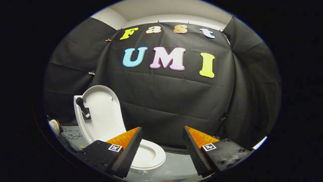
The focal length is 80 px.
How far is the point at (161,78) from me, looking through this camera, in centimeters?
approximately 79.9 cm
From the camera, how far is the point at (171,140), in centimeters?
approximately 74.3 cm
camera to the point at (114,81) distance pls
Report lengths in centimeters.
approximately 92.7 cm
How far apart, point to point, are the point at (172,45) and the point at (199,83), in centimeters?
approximately 61.1 cm
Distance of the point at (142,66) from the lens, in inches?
approximately 33.5 in
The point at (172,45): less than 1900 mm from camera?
yep
